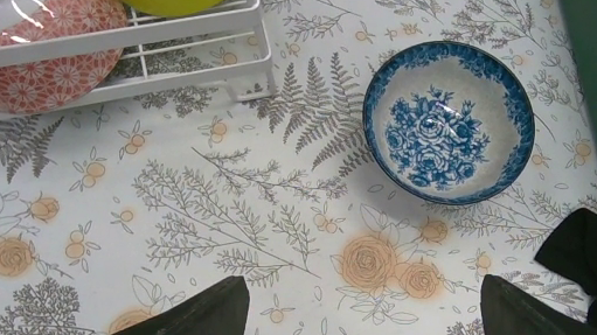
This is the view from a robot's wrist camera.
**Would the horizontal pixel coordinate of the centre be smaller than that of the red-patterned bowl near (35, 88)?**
No.

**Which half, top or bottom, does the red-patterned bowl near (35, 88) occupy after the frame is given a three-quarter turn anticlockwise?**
Top.

